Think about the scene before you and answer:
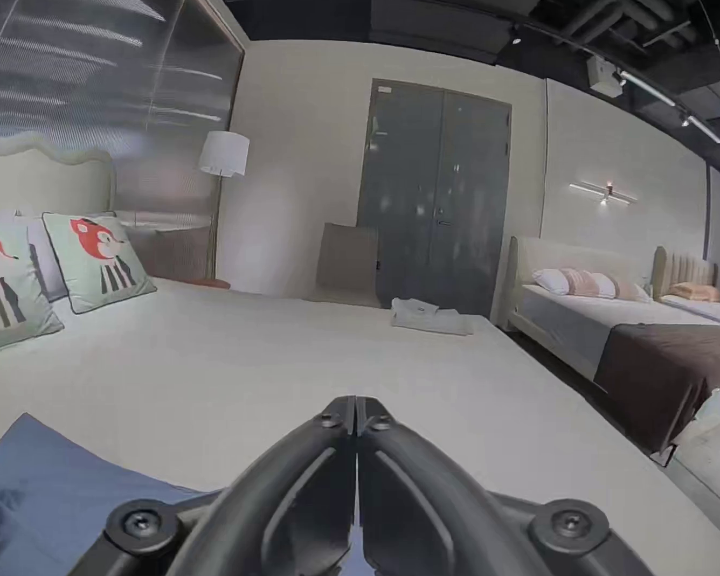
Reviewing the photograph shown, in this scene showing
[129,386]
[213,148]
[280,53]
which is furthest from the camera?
[280,53]

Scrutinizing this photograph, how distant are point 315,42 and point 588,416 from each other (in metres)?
3.510

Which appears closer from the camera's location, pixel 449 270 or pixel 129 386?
pixel 129 386

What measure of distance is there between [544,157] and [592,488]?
327.9 centimetres

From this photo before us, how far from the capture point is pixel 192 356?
0.664m

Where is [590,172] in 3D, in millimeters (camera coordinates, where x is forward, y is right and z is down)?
(2624, 2594, -1253)

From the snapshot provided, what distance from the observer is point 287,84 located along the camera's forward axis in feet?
8.280

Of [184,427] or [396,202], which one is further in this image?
[396,202]

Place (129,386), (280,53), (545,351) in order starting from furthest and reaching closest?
(280,53) > (545,351) > (129,386)

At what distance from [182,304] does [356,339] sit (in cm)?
66.2

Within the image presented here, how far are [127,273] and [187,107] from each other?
1708 mm

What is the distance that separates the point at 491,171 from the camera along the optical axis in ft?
8.854

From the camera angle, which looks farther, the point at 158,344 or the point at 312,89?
the point at 312,89

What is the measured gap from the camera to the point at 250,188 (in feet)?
8.834

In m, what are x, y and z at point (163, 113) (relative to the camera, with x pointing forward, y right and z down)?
(1.617, -1.388, -1.186)

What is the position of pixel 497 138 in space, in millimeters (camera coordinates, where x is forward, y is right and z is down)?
(2630, 1382, -1487)

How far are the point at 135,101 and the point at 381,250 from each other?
234.7cm

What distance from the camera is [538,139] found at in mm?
2615

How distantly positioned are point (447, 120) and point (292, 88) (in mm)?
1558

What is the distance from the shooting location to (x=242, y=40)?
2270 mm

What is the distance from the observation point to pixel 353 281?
1.963 metres

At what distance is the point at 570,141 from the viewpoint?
8.439 ft

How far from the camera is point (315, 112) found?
8.479 feet
